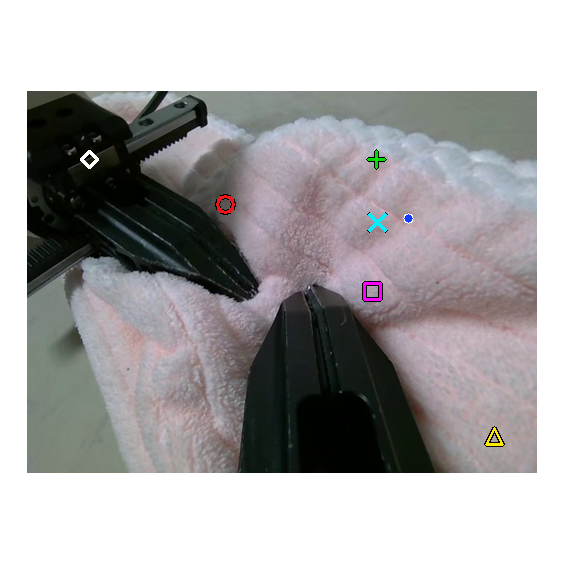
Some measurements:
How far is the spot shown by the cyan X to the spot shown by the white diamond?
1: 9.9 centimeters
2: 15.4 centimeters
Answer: 1
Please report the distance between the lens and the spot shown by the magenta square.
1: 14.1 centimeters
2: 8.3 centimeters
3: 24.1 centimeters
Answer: 2
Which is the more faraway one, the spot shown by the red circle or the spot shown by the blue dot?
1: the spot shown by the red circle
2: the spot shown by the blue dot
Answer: 1
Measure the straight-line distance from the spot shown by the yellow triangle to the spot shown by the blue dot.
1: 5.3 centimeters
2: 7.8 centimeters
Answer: 1
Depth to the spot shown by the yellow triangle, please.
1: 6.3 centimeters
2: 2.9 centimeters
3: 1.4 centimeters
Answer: 1
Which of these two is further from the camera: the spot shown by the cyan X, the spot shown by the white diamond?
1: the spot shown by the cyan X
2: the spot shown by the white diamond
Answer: 2
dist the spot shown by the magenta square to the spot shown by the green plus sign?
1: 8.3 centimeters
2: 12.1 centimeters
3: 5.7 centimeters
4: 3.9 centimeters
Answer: 4
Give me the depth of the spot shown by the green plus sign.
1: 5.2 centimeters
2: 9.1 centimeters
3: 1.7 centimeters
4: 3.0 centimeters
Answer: 2
